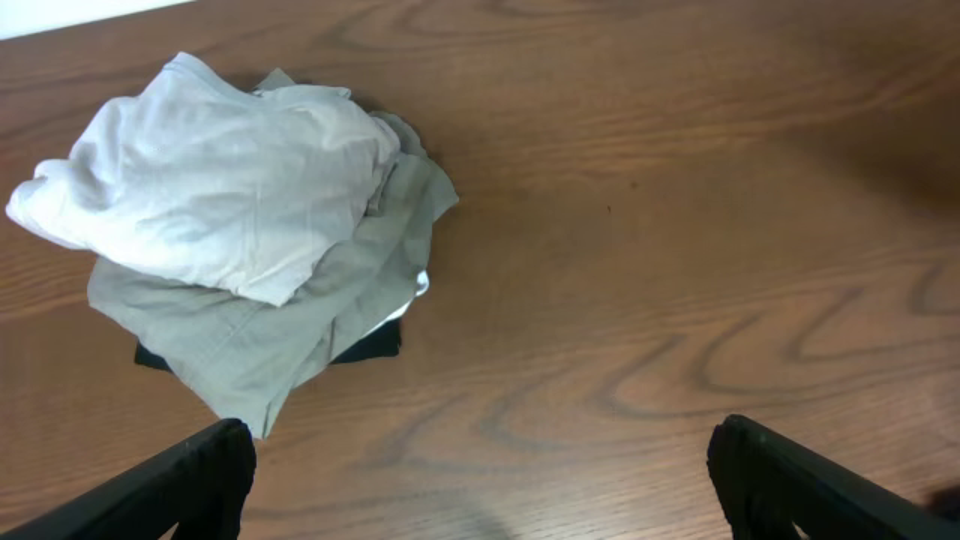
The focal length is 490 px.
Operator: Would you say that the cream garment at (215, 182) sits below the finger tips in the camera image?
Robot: no
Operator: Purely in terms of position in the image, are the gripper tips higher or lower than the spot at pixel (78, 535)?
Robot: higher
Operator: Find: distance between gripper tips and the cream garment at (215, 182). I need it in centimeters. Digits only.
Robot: 31.9
